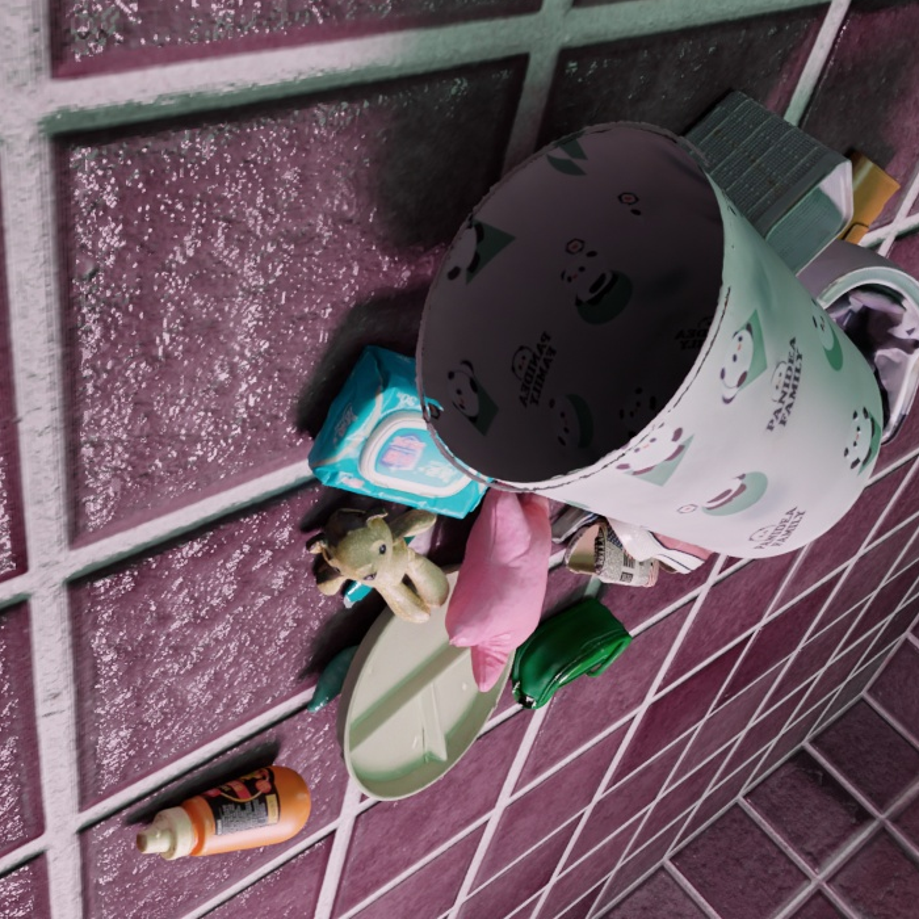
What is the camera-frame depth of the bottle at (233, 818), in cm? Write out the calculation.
Edge pixels: (139, 850), (308, 788)
Actual span parallel to the image plane ~ 15.4 cm
Apparent span = sqrt((308 - 139)**2 + (850 - 788)**2) = 180 px
Focal length ~ 1200 px
Distance from the camera = focal length * actual span / apparent span = 1200 * 15.4 / 180 = 102.7 cm
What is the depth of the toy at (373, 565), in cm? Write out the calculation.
Edge pixels: (313, 572), (445, 573)
Actual span parallel to the image plane ~ 10.2 cm
Apparent span = sqrt((445 - 313)**2 + (573 - 572)**2) = 132 px
Distance from the camera = focal length * actual span / apparent span = 1200 * 10.2 / 132 = 92.7 cm
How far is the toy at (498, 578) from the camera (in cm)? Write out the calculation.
Edge pixels: (536, 494), (478, 690)
Actual span parallel to the image plane ~ 17.4 cm
Apparent span = sqrt((536 - 478)**2 + (690 - 494)**2) = 204 px
Distance from the camera = focal length * actual span / apparent span = 1200 * 17.4 / 204 = 102.4 cm
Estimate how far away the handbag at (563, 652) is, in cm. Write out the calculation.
Edge pixels: (512, 695), (625, 626)
Actual span parallel to the image plane ~ 15.1 cm
Apparent span = sqrt((625 - 512)**2 + (695 - 626)**2) = 132 px
Distance from the camera = focal length * actual span / apparent span = 1200 * 15.1 / 132 = 137.3 cm
